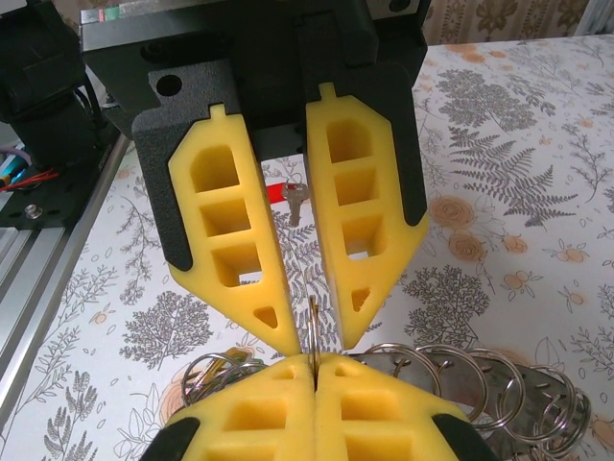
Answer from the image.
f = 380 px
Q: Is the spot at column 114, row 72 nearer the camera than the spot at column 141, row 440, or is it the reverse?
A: the spot at column 114, row 72
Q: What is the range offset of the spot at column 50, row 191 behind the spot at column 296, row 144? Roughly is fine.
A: 21 centimeters
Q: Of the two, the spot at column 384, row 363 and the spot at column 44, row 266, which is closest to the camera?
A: the spot at column 384, row 363
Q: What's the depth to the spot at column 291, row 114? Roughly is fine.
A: 13 centimeters
